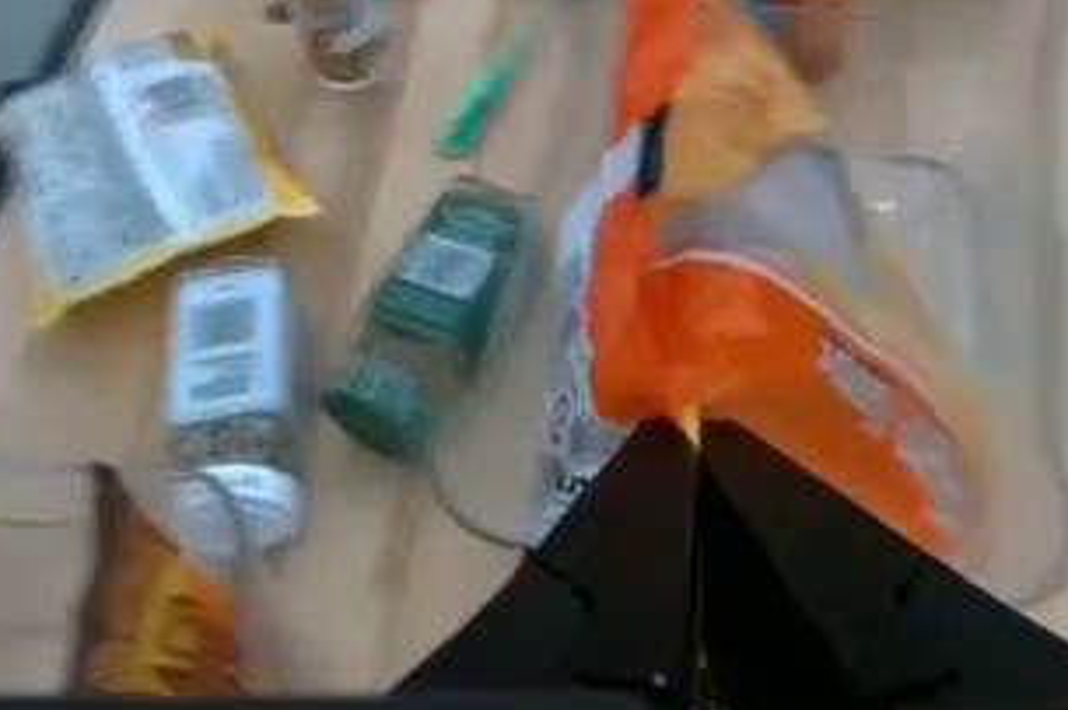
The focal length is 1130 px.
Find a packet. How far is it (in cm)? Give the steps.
Location: (155, 176)
Edge pixels: (24, 208), (247, 115)
Size in the image = √((247 - 24)² + (208 - 115)²) = 242 px
Actual size ≈ 10.2 cm
Depth = focal length · actual size / size in the image = 1130 · 10.2 / 242 = 47.6 cm
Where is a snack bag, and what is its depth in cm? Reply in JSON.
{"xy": [761, 320], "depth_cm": 11.7}
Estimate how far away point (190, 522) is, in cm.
39.1
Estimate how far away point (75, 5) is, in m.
0.618
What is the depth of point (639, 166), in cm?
12.2
